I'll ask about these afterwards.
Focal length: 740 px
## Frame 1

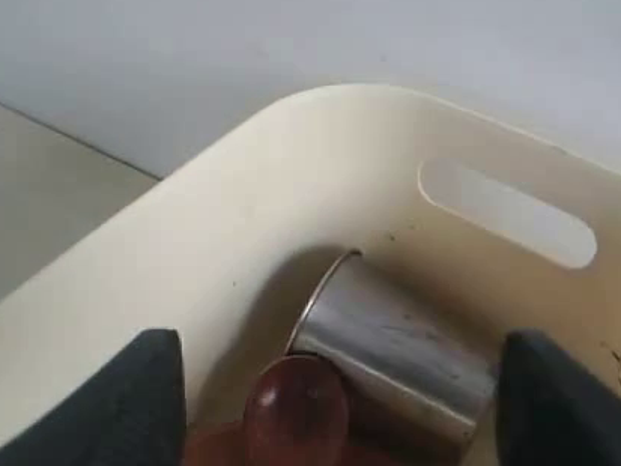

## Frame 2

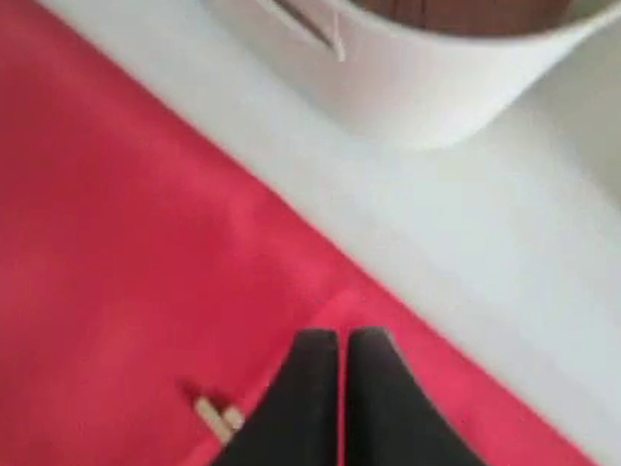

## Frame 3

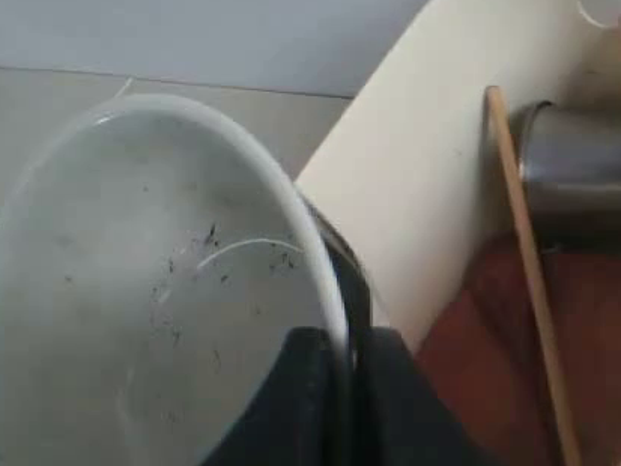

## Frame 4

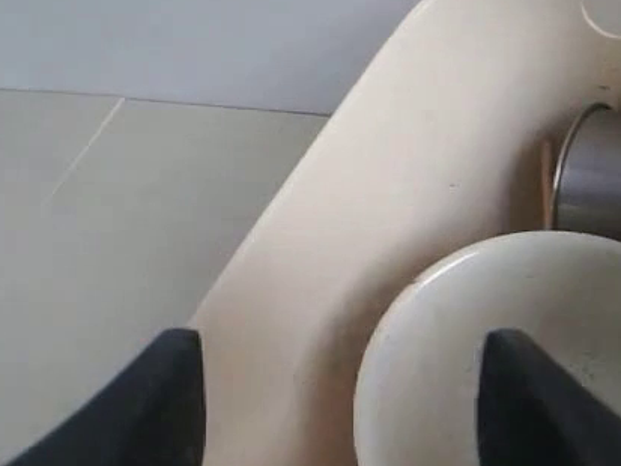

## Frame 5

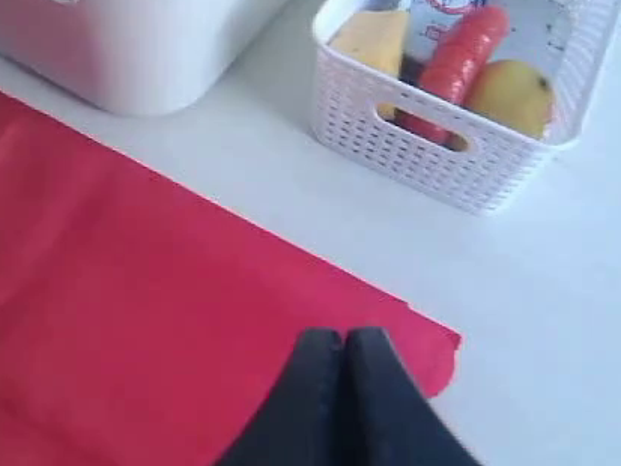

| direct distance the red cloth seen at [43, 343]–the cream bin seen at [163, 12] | 16.8 cm |
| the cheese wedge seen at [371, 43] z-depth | 38.7 cm |
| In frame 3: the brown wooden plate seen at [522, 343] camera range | 35.1 cm |
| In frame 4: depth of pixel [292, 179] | 28.1 cm |
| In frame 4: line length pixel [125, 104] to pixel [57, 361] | 29.5 cm |
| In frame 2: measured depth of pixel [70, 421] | 28.4 cm |
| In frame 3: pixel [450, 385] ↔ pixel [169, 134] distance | 25.0 cm |
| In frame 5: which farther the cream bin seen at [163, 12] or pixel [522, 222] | pixel [522, 222] |
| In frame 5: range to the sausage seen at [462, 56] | 39.7 cm |
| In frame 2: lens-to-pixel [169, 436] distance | 28.2 cm |
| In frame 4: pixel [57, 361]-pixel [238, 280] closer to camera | pixel [238, 280] |
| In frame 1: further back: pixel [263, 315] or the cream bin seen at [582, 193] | pixel [263, 315] |
